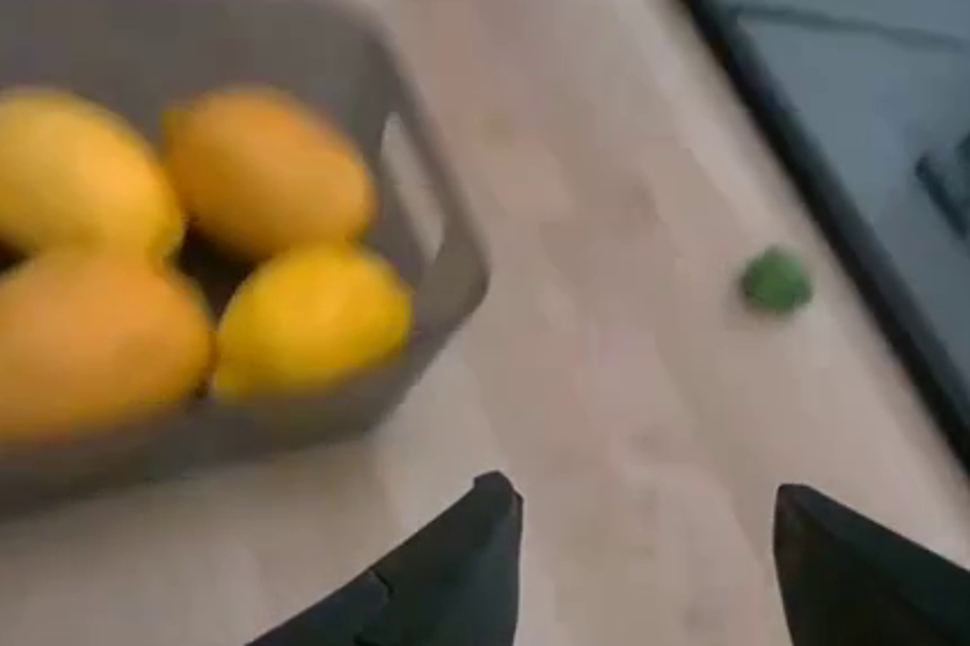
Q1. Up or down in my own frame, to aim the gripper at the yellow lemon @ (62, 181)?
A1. Move up.

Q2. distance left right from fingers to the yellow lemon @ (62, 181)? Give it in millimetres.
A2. About 166 mm left.

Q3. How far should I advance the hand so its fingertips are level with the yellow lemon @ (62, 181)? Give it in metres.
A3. 0.13 m.

